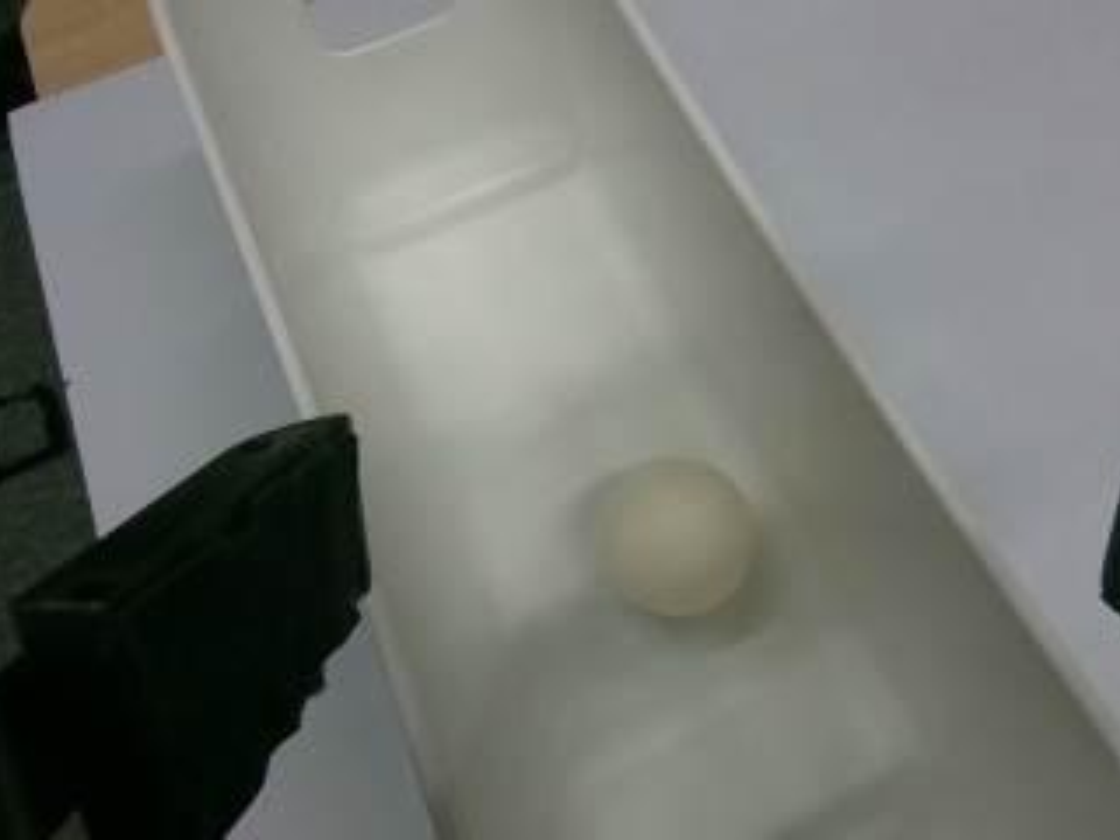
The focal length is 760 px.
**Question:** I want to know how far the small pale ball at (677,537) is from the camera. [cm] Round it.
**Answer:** 19

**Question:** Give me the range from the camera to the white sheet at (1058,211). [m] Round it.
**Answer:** 0.26

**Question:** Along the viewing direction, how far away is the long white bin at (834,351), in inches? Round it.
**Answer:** 6

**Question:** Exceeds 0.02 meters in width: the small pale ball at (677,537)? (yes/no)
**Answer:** yes

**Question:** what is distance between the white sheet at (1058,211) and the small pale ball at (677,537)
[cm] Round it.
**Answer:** 18

